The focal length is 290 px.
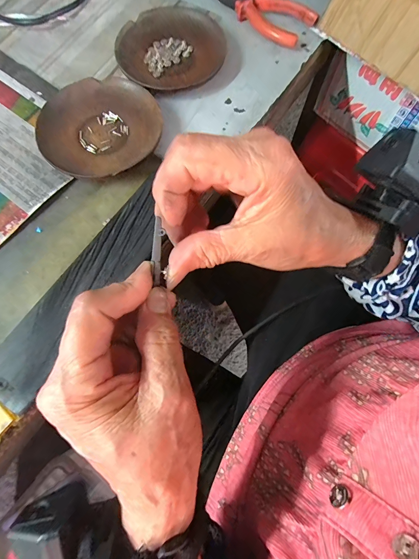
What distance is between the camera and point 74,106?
28.5 centimetres

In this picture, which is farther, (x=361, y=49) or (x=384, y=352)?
(x=361, y=49)

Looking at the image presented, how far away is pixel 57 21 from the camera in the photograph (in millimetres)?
338

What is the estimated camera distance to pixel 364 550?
5.67 inches

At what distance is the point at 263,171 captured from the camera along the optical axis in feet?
0.424

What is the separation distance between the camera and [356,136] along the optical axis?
436mm

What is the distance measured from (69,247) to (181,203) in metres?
0.153

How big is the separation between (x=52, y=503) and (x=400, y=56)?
0.445 metres

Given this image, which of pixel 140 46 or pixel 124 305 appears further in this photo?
pixel 140 46

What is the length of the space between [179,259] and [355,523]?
16.7 centimetres

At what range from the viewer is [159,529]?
134mm

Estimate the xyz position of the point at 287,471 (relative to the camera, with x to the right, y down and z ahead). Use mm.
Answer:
(59, 145, 219)

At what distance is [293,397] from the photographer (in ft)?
0.867

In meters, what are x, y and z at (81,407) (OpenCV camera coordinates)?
(-0.053, 0.053, 0.119)

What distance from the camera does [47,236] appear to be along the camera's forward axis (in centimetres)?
25.7

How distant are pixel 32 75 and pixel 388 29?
36.7 centimetres

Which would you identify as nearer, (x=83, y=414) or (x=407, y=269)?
(x=83, y=414)

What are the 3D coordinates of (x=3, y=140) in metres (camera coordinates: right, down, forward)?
(-0.205, -0.138, 0.287)

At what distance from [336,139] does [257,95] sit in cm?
21.7

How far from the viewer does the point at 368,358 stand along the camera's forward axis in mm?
233

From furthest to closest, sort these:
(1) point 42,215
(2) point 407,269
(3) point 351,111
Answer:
(3) point 351,111 → (1) point 42,215 → (2) point 407,269

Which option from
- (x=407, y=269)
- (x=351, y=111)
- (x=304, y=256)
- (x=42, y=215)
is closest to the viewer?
(x=304, y=256)

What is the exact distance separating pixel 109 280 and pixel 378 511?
224mm
